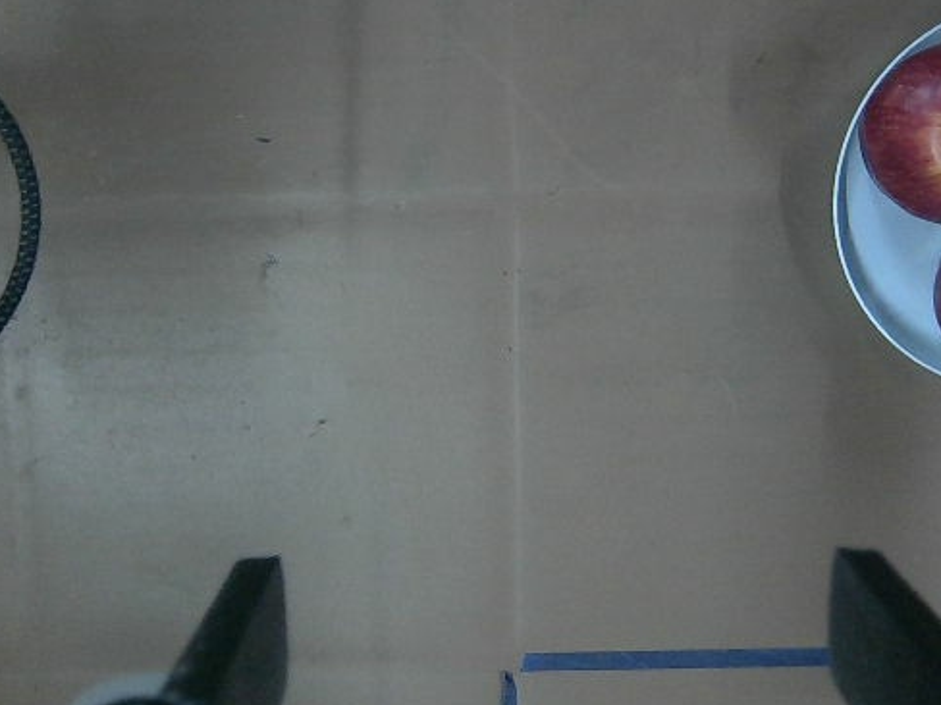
Tell me how far the end effector's fingertips are from the plate near (891, 251). Measure in cm. Roughly is fine. Don't use digits.
Thirty-three centimetres.

